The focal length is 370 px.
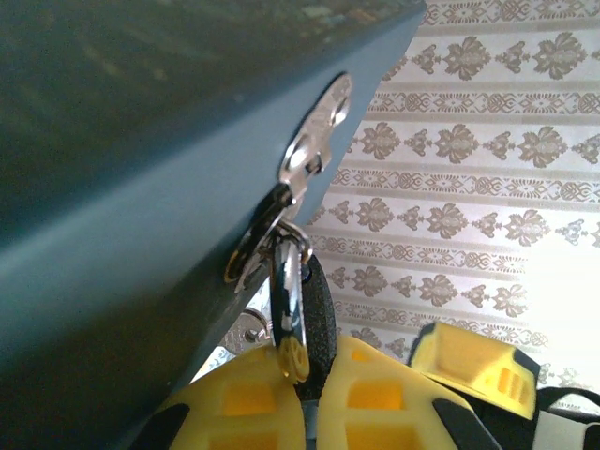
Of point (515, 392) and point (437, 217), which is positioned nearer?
point (515, 392)

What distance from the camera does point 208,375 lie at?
73mm

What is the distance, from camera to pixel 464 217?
67.1cm

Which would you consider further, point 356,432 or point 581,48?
point 581,48

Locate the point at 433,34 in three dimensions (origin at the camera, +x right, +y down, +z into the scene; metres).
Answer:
(0.222, -0.326, 0.616)

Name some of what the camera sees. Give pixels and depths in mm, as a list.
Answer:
- padlock (288, 300): 70 mm

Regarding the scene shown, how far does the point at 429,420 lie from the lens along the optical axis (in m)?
0.058

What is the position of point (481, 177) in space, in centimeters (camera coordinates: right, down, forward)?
(31.7, -8.5, 64.7)

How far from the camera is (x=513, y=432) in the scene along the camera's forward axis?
6.99 inches

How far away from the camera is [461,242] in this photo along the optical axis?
2.242 feet

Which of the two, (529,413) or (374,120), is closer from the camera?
(529,413)

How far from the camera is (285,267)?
0.239ft

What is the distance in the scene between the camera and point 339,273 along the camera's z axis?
76.7cm

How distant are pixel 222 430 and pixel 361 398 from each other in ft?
0.091

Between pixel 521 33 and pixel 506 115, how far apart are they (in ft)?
0.417

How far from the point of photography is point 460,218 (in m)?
0.674

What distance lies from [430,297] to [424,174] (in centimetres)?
24.5
